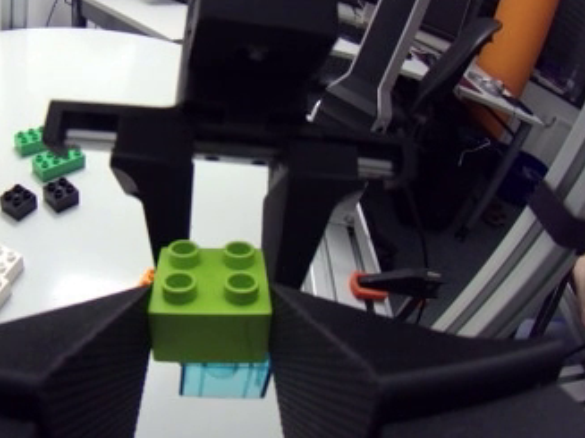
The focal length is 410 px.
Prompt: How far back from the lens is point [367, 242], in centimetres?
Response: Approximately 46.6 centimetres.

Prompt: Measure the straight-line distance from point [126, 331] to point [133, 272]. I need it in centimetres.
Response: It's about 32.3 centimetres.

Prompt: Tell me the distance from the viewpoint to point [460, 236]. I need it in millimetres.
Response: It's 2024 millimetres away.

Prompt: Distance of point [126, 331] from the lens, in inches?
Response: Approximately 3.0 inches.

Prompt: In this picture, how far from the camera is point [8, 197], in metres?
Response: Close to 0.354 metres.

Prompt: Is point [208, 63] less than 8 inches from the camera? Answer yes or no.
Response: yes

